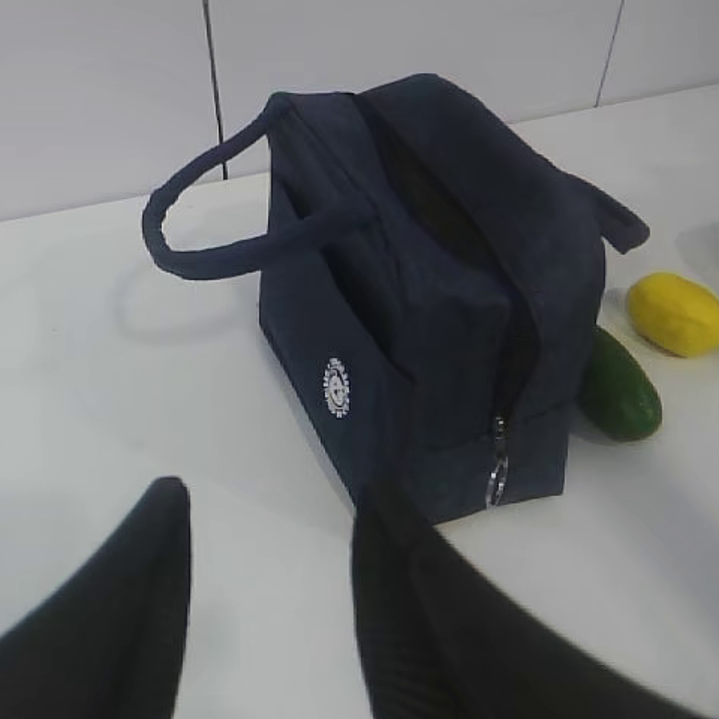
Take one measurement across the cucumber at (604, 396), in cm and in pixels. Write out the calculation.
Actual span: about 4.5 cm
Endpoints: (584, 414), (640, 367)
Apparent span = sqrt((640 - 584)^2 + (414 - 367)^2) = 73 px
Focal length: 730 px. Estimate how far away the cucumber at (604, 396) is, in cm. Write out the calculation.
Distance from the camera = focal length * actual span / apparent span = 730 * 4.5 / 73 = 45.0 cm
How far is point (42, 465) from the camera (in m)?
0.485
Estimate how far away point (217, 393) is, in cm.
52.2
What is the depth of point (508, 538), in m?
0.430
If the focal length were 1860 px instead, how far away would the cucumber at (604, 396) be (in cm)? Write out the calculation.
Distance from the camera = focal length * actual span / apparent span = 1860 * 4.5 / 73 = 114.7 cm
